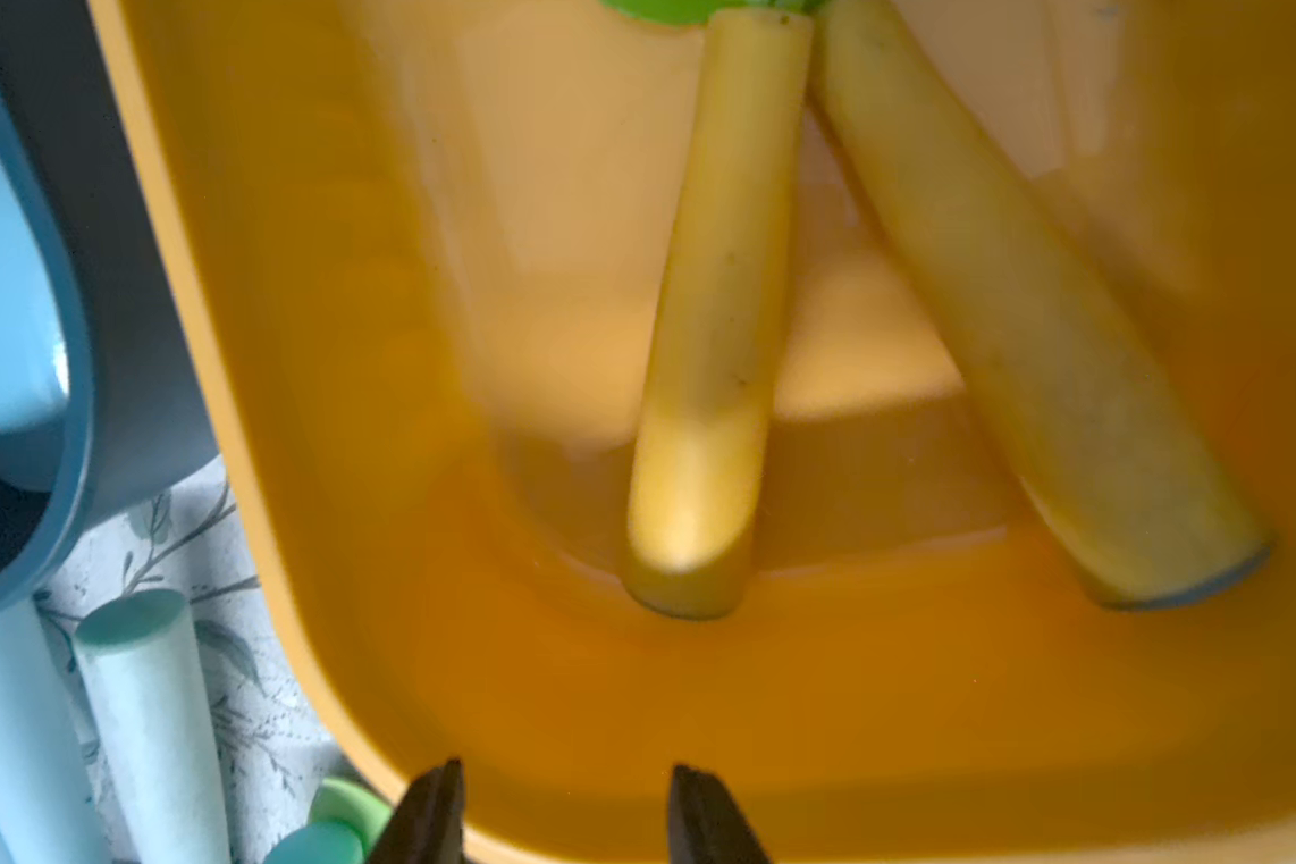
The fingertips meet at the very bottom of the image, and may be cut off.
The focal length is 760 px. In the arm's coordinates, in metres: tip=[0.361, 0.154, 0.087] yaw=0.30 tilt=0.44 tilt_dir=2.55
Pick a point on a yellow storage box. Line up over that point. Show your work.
Yellow storage box: at (342, 303)
Going straight down, the gripper lands at: (658, 626)
Gap right in the picture ~ -0.060 m
Gap up in the picture ~ 0.057 m
Picture right, in the arm's axes = (cos(yaw), sin(yaw)) = (cos(0.30), sin(0.30)) = (0.955, 0.296)
Picture up, in the arm's axes = (-sin(yaw), cos(yaw)) = (-0.296, 0.955)
Move = gap right * picture right + gap up * picture up = -0.060 * (0.955, 0.296) + 0.057 * (-0.296, 0.955) = (-0.074, 0.037) m
Target = tip + move = (0.361, 0.154) + (-0.074, 0.037) = (0.287, 0.191) m
Length of the move = sqrt((-0.074)**2 + 0.037**2) = 0.083 m
Lined up to begin with (within 0.02 m)? 0.083 >= 0.02, so no
